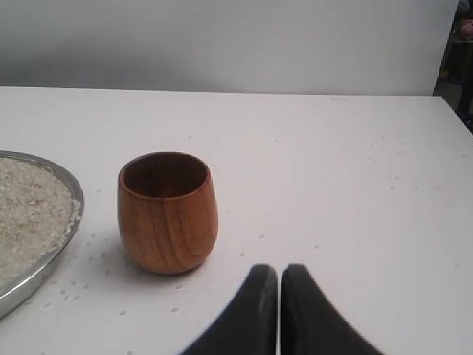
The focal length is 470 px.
The real-world width of the wooden cup is close to 7 centimeters.
The wooden cup has a depth from the camera of 32 centimeters.
